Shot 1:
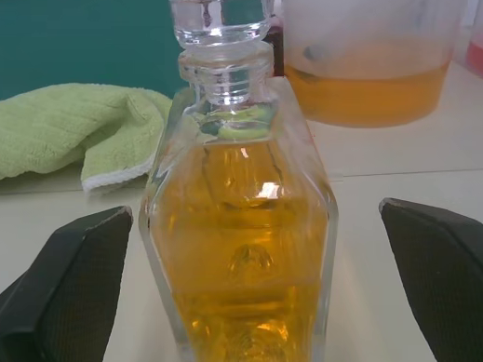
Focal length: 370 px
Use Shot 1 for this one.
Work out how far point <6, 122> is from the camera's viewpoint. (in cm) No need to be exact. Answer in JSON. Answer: {"answer_cm": 28}
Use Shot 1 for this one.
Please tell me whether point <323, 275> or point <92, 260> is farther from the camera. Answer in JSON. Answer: {"answer": "point <323, 275>"}
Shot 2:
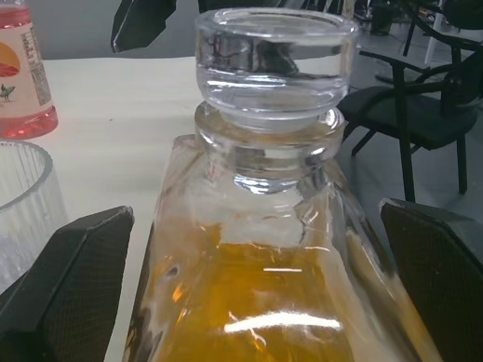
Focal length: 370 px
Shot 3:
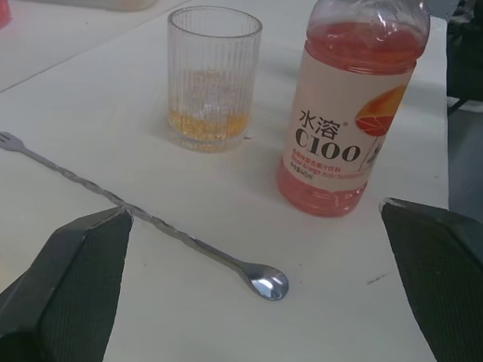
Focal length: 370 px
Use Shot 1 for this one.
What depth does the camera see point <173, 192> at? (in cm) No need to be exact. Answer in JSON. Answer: {"answer_cm": 9}
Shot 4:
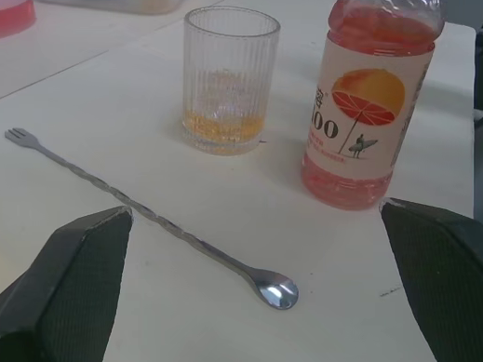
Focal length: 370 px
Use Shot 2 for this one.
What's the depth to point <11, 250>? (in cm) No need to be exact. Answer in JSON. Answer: {"answer_cm": 13}
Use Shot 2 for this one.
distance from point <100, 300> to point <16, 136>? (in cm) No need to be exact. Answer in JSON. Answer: {"answer_cm": 36}
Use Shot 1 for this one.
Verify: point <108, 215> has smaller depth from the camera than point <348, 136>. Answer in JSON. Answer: {"answer": true}
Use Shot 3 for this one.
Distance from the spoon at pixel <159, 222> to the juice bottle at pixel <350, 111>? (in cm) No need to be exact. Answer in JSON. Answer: {"answer_cm": 14}
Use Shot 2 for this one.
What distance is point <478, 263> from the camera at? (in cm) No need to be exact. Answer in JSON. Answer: {"answer_cm": 7}
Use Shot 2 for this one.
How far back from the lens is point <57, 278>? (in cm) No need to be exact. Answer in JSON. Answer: {"answer_cm": 6}
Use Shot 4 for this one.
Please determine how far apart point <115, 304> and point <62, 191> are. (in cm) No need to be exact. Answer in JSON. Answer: {"answer_cm": 18}
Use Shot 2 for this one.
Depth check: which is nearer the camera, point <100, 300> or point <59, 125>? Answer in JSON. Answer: {"answer": "point <100, 300>"}
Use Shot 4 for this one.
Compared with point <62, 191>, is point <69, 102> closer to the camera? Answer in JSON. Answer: {"answer": false}
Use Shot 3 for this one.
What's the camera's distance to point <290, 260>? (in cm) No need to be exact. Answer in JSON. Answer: {"answer_cm": 22}
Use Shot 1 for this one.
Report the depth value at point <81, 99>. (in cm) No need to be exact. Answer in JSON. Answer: {"answer_cm": 28}
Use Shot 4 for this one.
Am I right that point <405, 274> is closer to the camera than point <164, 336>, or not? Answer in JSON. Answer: {"answer": true}
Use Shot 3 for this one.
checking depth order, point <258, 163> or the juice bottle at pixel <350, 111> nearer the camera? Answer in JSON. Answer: {"answer": "juice bottle at pixel <350, 111>"}
